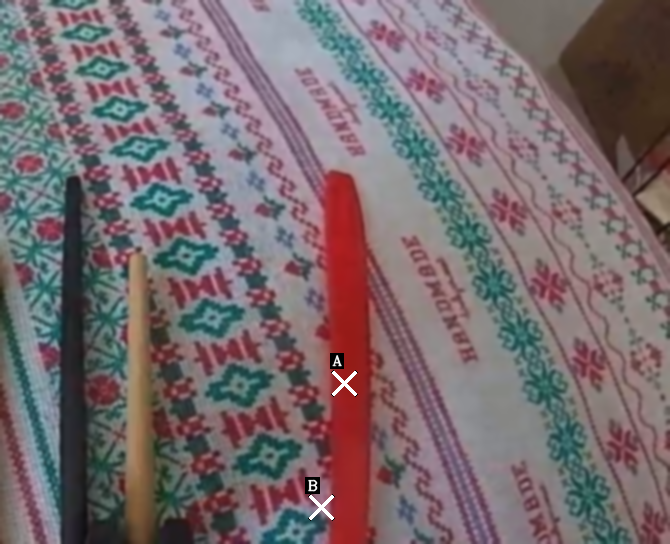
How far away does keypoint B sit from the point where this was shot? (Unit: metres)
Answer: 0.138 m
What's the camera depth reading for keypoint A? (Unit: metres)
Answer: 0.151 m
